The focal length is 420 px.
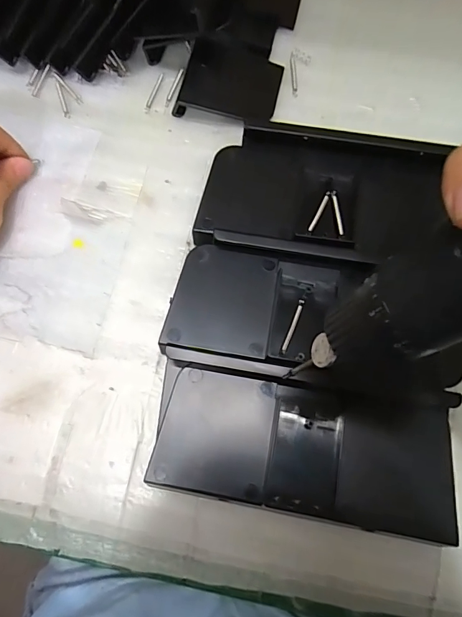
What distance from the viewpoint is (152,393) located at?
0.846 ft

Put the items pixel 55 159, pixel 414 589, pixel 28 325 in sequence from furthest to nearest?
pixel 55 159, pixel 28 325, pixel 414 589

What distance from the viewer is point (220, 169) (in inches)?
11.28

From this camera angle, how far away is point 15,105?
1.038 ft

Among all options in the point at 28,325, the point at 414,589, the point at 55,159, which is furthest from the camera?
the point at 55,159

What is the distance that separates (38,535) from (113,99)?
0.995 ft

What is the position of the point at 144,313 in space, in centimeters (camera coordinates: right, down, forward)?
(-5.7, 0.3, 27.5)

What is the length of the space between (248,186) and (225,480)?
7.30 inches

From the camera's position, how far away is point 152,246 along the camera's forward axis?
28.8 centimetres

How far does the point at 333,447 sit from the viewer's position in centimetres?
23.1

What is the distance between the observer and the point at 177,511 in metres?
0.238

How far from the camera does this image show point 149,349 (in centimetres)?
26.6

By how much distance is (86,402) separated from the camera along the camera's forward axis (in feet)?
0.841

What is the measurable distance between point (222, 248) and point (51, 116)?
0.173 meters

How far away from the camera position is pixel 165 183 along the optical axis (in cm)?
30.1

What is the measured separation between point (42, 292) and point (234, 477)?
17.0cm

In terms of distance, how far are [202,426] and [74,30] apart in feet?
0.925

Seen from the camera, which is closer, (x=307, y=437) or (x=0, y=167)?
(x=307, y=437)

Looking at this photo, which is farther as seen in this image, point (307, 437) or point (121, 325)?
point (121, 325)

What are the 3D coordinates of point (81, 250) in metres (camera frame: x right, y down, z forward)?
(-0.103, -0.040, 0.286)

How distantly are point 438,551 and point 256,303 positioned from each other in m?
0.172

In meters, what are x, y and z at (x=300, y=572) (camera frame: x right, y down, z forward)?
(0.039, 0.146, 0.231)
